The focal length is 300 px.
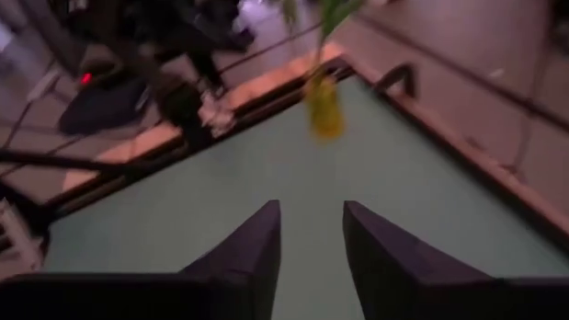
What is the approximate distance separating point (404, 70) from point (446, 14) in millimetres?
2271

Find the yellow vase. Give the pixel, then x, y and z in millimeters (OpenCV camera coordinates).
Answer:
(324, 104), at (68, -96, 520)

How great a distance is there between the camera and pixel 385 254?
7.2 centimetres

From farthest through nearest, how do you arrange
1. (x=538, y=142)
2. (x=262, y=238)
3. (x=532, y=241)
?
(x=538, y=142) → (x=532, y=241) → (x=262, y=238)

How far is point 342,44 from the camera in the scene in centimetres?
250.4

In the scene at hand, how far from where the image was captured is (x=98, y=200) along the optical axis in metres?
0.624

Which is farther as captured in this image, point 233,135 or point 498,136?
point 498,136

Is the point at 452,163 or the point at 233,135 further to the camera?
the point at 233,135

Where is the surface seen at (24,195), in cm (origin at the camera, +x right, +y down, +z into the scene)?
(-49.6, 6.7, 56.7)

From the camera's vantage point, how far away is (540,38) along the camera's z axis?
72.75 inches

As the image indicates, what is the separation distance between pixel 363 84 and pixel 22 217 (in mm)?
727

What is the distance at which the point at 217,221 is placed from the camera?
20.02 inches

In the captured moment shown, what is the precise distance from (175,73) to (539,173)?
1524mm

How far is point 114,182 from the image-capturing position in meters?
0.637

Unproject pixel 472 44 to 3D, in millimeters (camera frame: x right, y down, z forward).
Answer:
(1267, -780, 2008)

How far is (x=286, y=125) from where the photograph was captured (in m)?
0.622

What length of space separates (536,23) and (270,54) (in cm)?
188.4

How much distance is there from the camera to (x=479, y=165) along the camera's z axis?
1.398ft
